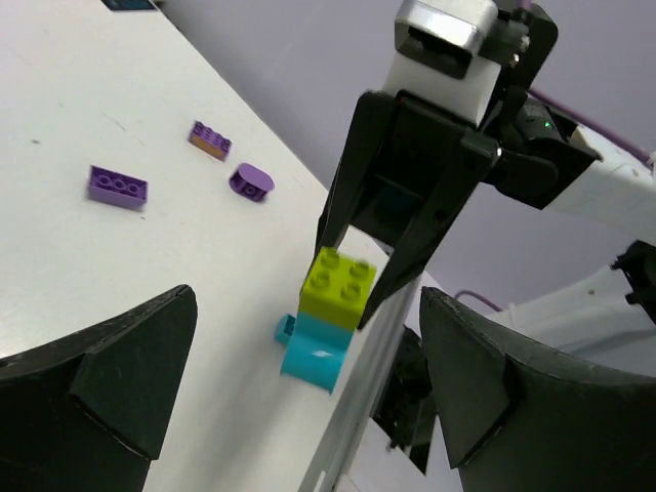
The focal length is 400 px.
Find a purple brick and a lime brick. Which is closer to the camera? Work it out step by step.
Purple brick: pixel (115, 189), depth ≈ 45.9 cm
Lime brick: pixel (338, 284), depth ≈ 20.4 cm
Comparison: 20.4 < 45.9
Answer: lime brick
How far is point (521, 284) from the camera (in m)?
0.80
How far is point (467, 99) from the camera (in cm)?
21.1
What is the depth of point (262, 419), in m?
0.46
